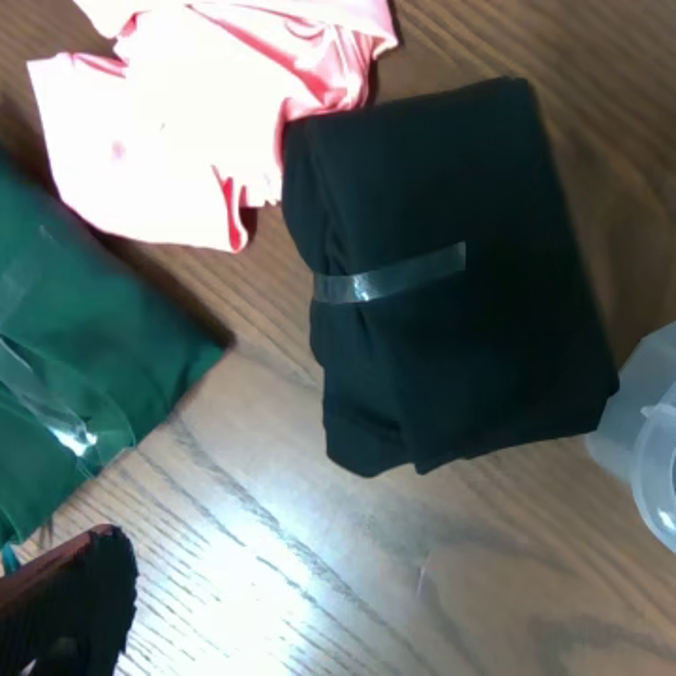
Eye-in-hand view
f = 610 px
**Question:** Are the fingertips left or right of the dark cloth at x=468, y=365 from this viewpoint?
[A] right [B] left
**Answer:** B

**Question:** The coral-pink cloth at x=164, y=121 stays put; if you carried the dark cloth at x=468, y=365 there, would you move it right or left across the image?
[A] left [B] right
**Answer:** A

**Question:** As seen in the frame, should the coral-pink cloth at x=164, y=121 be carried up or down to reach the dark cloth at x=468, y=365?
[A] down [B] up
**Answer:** A

